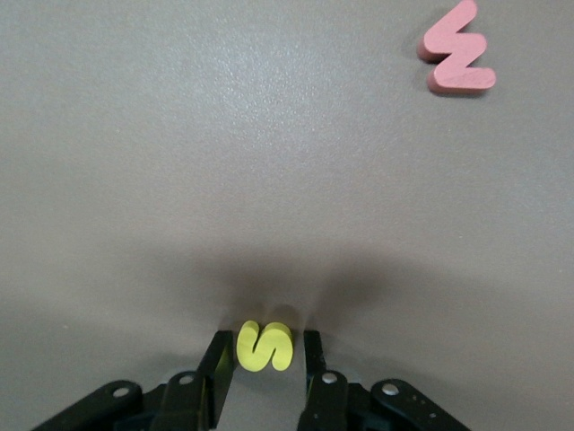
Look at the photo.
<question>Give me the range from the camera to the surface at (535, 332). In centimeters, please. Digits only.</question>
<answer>15.5</answer>
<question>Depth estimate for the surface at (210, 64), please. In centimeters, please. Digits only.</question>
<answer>14.3</answer>
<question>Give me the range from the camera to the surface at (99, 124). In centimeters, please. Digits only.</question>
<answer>14.5</answer>
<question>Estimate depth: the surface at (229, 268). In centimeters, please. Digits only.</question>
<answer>15.2</answer>
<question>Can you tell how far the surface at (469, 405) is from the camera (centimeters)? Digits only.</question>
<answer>15.8</answer>
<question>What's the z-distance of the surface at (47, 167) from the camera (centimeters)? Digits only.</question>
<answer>14.7</answer>
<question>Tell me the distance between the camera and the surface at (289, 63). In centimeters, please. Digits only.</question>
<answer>14.3</answer>
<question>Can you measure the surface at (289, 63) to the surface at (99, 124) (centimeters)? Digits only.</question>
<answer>8.4</answer>
